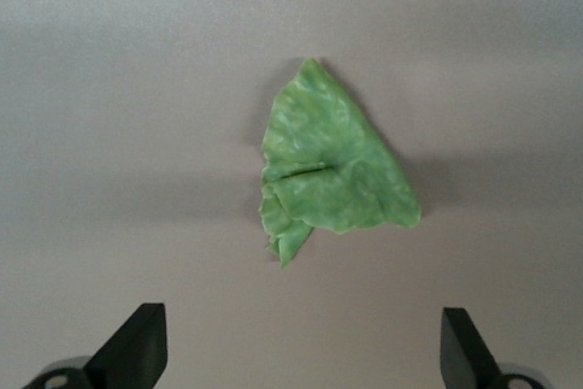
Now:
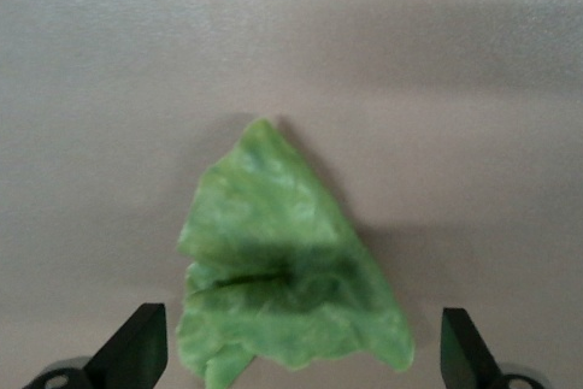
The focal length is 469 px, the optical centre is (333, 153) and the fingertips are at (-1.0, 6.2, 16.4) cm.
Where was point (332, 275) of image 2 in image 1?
[363, 161]
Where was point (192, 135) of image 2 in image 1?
[263, 75]
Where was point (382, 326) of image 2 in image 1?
[397, 194]
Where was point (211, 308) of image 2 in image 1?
[281, 192]
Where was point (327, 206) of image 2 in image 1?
[356, 112]
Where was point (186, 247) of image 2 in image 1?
[266, 146]
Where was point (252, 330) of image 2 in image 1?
[310, 206]
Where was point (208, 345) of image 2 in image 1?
[281, 219]
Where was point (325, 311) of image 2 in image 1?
[359, 189]
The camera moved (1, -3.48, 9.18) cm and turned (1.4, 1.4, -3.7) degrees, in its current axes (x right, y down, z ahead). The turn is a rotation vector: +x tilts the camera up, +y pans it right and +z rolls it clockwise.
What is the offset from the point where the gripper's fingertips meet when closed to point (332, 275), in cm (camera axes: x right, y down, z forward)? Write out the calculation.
Match in image 1: (363, 161)
Lens distortion: small
Corrected for the turn = (363, 161) rotated by (-1.4, -1.4, 3.7) degrees = (351, 174)
Parallax in y = 174 - 275 = -101 px
Pixels from centre = 174 - 153 = 21 px
Depth = (focal length · move down - pixels from centre · move ahead) / parallax = (469 · (-3.48) - 21 · 9.18) / (-101) = (-1632.12 - 192.78) / (-101) = -1824.9 / (-101) = 18.1 cm
Right of the camera = (x - centre x) · depth / focal length = (332 - 333) · 18.1 / 469 = 0.0 cm
Down from the camera = (y - centre y) · depth / focal length = (275 - 153) · 18.1 / 469 = 4.7 cm
From the fingertips = (right, down, depth) - fingertips = (0.0, 4.7, 18.1) - (-1.0, 6.2, 16.4) = (1.0, -1.5, 1.7) cm
Between the fingers? no
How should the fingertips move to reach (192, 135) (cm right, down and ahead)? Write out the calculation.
Match in image 1: (263, 75)
Lens distortion: small
Corrected for the turn = (263, 75) rotated by (-1.4, -1.4, 3.7) degrees = (256, 82)
Parallax in x = 256 - 192 = 64 px
Pixels from centre = 256 - 333 = -77 px
Depth = (focal length · move right - pixels from centre · move ahead) / parallax = (469 · 1 - (-77) · 9.18) / 64 = (469 - (-706.86)) / 64 = 1175.86 / 64 = 18.4 cm
Right of the camera = (x - centre x) · depth / focal length = (192 - 333) · 18.4 / 469 = -5.5 cm
Down from the camera = (y - centre y) · depth / focal length = (135 - 153) · 18.4 / 469 = -0.7 cm
From the fingertips = (right, down, depth) - fingertips = (-5.5, -0.7, 18.4) - (-1.0, 6.2, 16.4) = (-4.5, -6.9, 2.0) cm
Between the fingers? no
